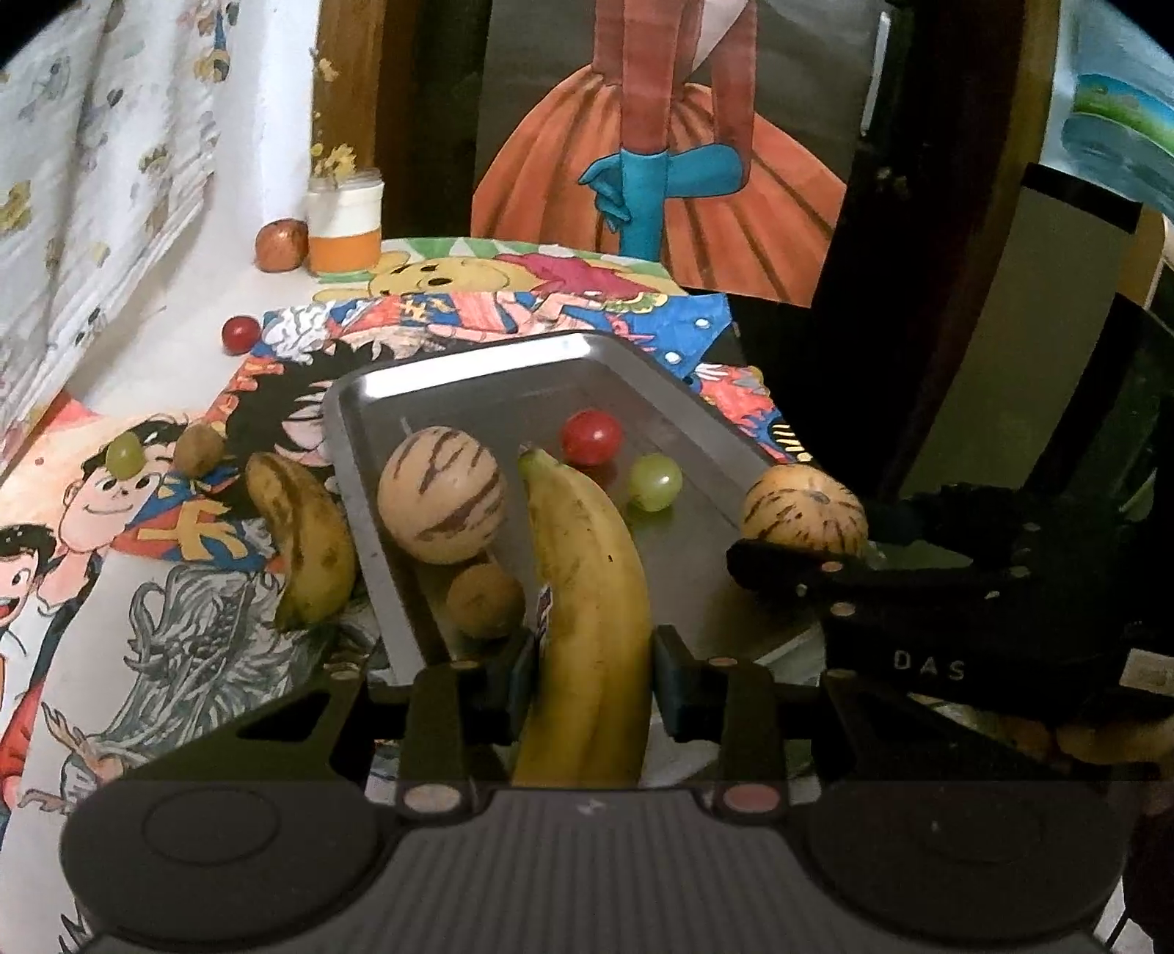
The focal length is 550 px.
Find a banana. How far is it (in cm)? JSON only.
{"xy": [312, 534], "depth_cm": 18.1}
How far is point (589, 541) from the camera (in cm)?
14.6
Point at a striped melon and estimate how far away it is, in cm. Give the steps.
Pixel: (442, 485)
Endpoints: (390, 457), (494, 535)
Apparent span = √((494 - 390)² + (535 - 457)²) = 130 px
Physical span ≈ 4.9 cm
Depth = focal length × physical span / apparent span = 550 × 4.9 / 130 = 20.7 cm
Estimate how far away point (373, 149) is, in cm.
48.6
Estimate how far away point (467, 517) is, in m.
0.194
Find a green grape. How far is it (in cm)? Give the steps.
Pixel: (654, 481)
Endpoints: (637, 505), (670, 458)
Apparent span = √((670 - 637)² + (505 - 458)²) = 57 px
Physical span ≈ 2.7 cm
Depth = focal length × physical span / apparent span = 550 × 2.7 / 57 = 26.1 cm
